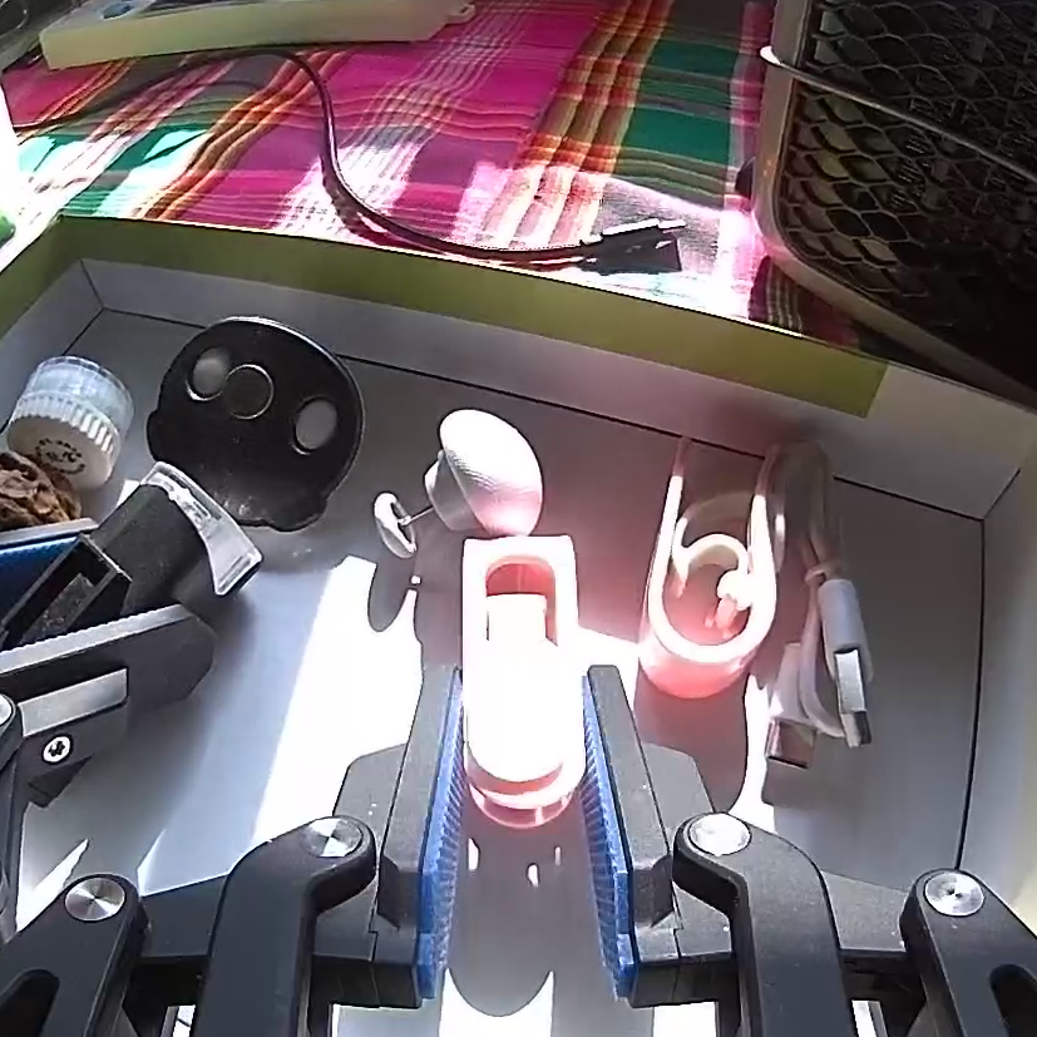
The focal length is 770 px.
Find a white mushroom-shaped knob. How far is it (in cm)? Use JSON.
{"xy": [485, 467], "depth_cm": 13.3}
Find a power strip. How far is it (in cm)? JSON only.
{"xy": [266, 3], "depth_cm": 30.3}
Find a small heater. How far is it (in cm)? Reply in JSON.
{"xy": [1020, 105], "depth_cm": 11.3}
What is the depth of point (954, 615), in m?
0.135
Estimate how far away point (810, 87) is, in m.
0.144
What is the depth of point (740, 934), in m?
0.065
